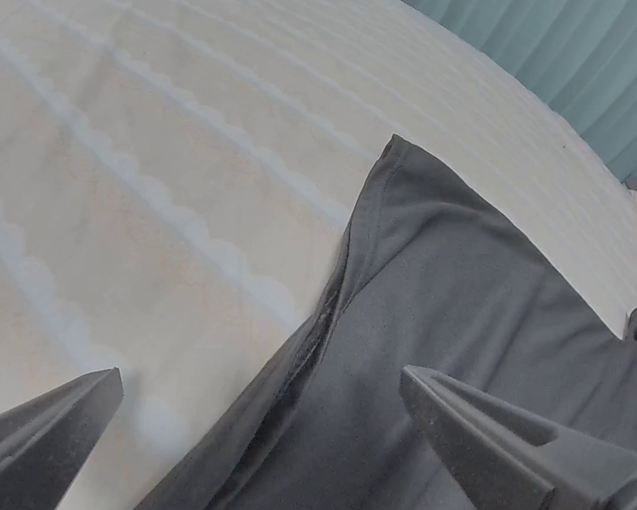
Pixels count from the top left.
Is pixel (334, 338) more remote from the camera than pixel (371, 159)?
No
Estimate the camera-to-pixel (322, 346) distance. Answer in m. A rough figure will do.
Around 0.14 meters
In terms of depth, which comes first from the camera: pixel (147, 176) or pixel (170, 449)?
Pixel (170, 449)
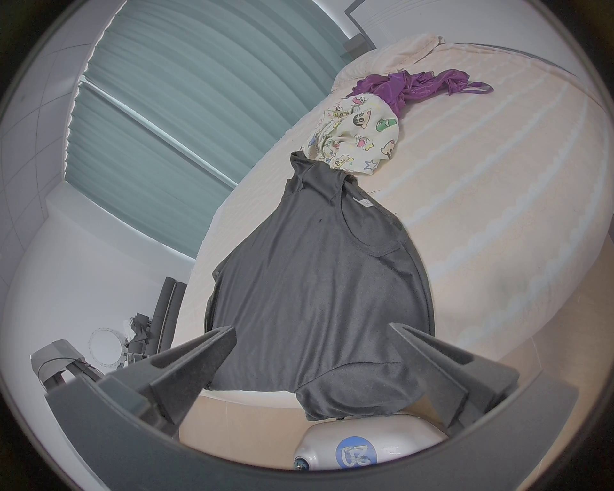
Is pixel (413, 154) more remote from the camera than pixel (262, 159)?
No
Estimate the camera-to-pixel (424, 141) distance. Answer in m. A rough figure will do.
Around 0.23 meters
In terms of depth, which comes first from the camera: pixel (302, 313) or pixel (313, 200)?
Pixel (302, 313)
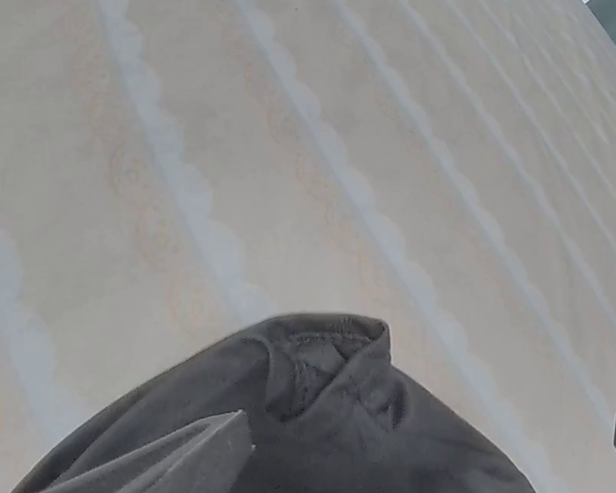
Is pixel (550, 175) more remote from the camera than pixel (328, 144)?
Yes
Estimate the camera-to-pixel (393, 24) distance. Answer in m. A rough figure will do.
Around 0.28 meters
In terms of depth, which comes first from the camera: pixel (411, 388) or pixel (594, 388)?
Pixel (411, 388)
